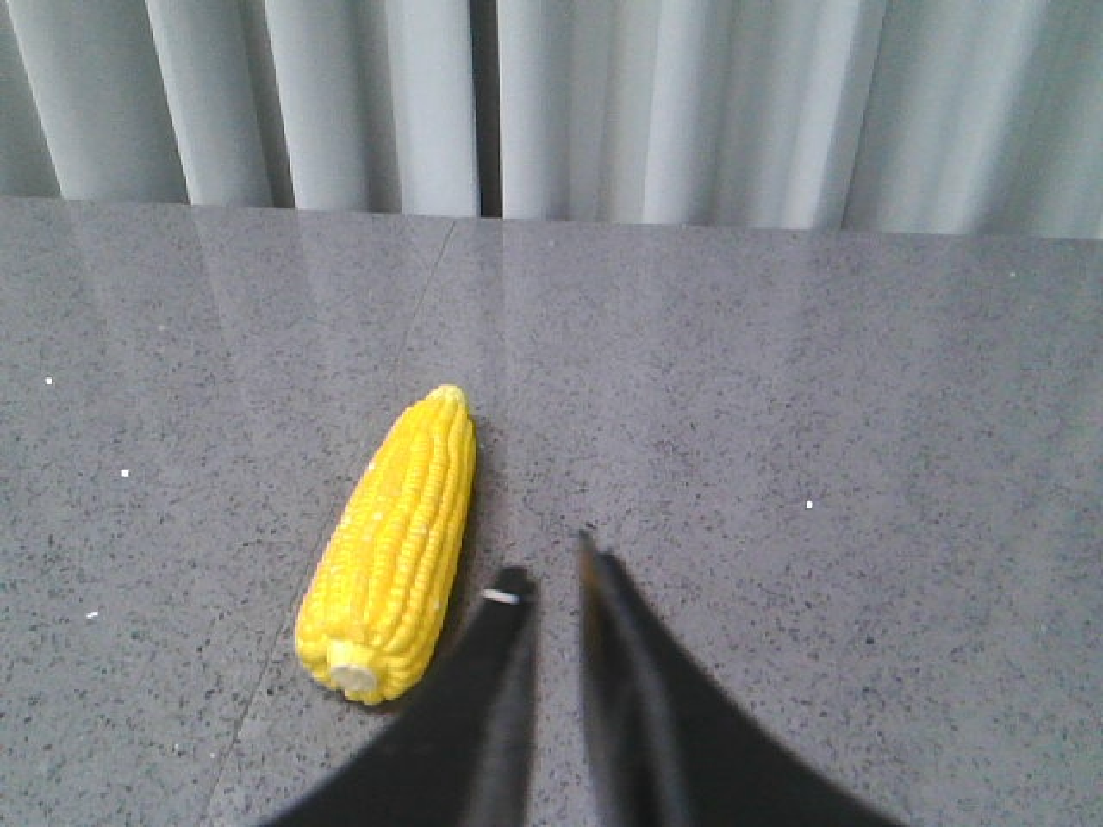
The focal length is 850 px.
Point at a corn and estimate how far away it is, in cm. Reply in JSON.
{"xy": [369, 621], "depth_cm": 29.5}
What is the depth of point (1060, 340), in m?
0.546
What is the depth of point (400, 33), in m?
0.636
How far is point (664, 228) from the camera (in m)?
0.689
